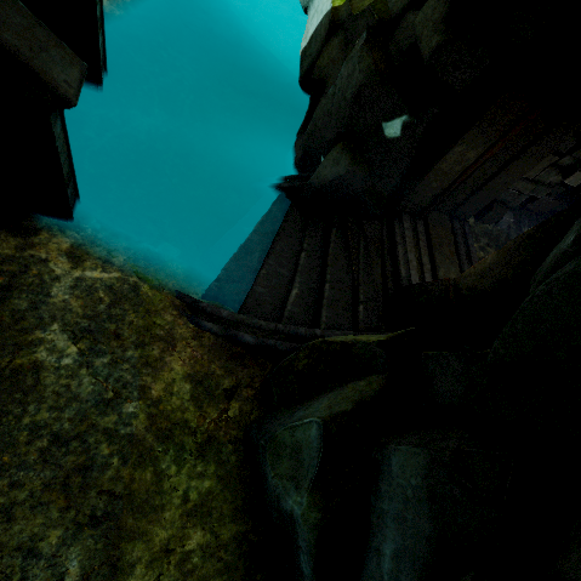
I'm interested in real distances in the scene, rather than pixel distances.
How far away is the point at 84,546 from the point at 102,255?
441 cm

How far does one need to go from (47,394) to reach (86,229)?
10.3 ft

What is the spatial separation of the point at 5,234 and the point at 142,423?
12.0 feet

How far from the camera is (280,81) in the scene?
460 inches

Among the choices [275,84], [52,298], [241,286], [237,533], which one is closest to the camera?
[237,533]

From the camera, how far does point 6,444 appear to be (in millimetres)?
5038

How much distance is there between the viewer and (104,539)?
16.0 ft

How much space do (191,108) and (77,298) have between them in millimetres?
5946

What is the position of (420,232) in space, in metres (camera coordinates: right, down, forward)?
(2.59, -1.15, 7.50)

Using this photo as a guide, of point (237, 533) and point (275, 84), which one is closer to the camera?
point (237, 533)

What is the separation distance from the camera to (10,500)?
4.82m

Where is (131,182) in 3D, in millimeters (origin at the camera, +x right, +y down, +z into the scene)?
(-3264, -2235, 8522)

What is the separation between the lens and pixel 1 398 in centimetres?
523

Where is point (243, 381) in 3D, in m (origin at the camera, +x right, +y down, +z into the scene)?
(-0.74, 1.47, 6.31)

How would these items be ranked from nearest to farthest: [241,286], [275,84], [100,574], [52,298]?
[100,574], [52,298], [241,286], [275,84]

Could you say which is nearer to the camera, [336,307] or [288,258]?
[336,307]

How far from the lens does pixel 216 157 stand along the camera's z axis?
31.7ft

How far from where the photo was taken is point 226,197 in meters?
9.25

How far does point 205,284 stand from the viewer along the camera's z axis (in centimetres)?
768

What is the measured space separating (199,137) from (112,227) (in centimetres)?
342

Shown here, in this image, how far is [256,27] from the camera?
1228 cm

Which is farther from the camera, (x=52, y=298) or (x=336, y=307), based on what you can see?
(x=336, y=307)

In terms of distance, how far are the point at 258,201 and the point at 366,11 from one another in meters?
4.27
